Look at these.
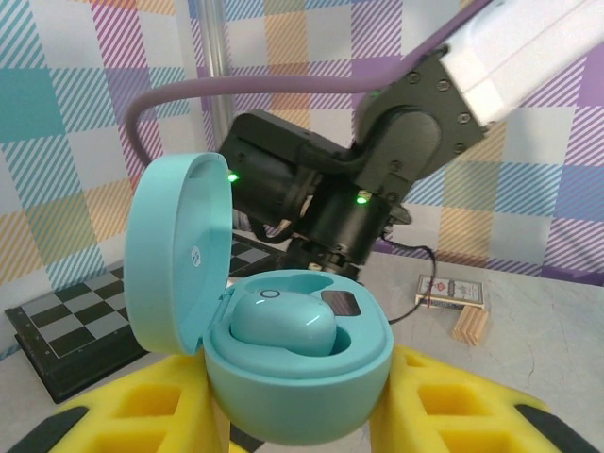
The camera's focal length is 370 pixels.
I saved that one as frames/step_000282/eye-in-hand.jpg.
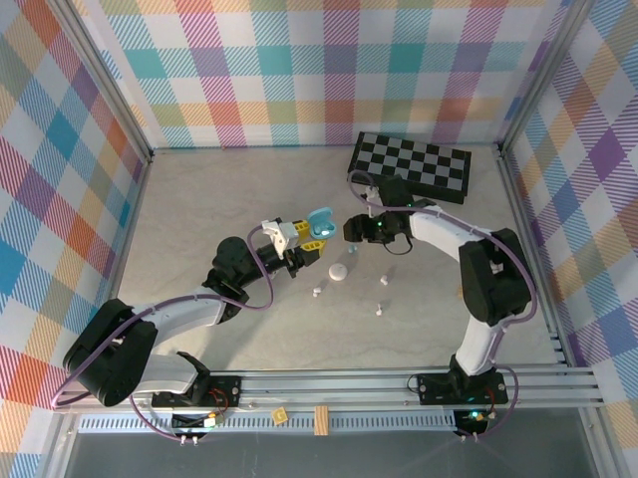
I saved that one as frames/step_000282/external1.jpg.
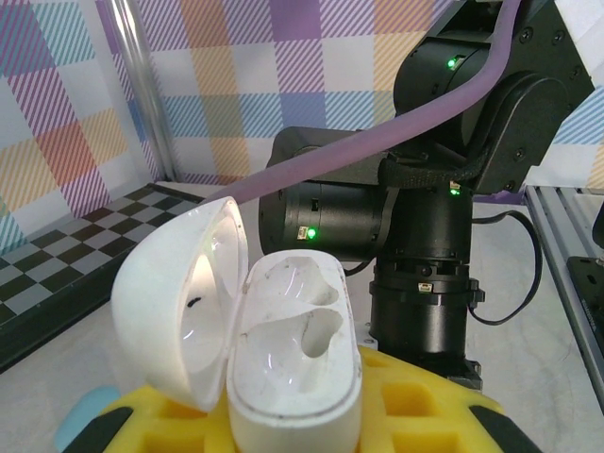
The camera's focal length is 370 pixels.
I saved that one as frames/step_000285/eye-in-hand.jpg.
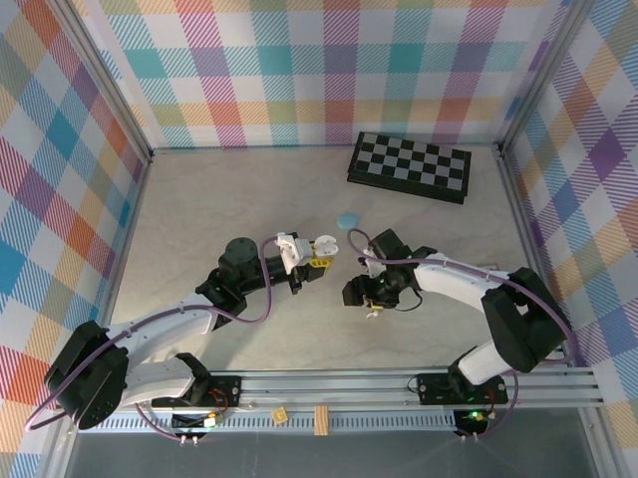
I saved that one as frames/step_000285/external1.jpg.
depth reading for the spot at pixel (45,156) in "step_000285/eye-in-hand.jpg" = 59.9 centimeters
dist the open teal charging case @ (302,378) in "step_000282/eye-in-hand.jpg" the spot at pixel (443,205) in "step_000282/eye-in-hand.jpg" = 68.4 centimeters
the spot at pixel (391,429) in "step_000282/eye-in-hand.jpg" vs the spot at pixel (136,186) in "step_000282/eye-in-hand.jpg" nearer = the spot at pixel (391,429) in "step_000282/eye-in-hand.jpg"
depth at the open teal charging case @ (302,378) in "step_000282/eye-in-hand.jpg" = 6.0 centimeters
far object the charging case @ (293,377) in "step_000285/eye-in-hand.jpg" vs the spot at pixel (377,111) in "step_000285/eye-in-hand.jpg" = the spot at pixel (377,111) in "step_000285/eye-in-hand.jpg"
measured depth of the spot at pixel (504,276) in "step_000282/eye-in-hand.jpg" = 58.9 centimeters
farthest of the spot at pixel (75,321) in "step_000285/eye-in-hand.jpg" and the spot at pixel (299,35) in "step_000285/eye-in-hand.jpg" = the spot at pixel (299,35) in "step_000285/eye-in-hand.jpg"
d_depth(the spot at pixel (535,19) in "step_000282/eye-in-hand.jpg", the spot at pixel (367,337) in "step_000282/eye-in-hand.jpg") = 12.3 centimeters
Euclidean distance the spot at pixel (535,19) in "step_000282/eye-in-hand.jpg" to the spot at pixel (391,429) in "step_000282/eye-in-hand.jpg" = 22.2 centimeters
